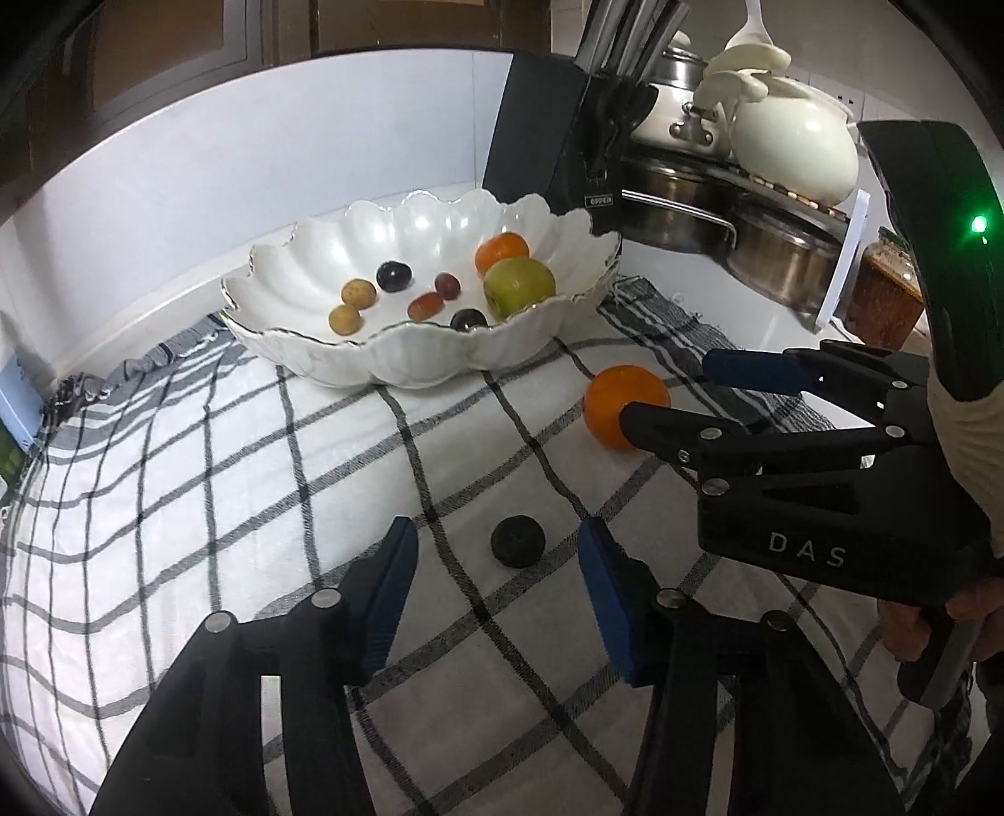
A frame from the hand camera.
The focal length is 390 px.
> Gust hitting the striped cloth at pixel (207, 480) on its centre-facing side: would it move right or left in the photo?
left
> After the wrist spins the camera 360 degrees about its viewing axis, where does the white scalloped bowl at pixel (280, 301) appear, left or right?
left
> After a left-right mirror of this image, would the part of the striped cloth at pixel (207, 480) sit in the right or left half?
right
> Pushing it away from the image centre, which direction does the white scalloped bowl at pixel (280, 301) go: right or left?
left
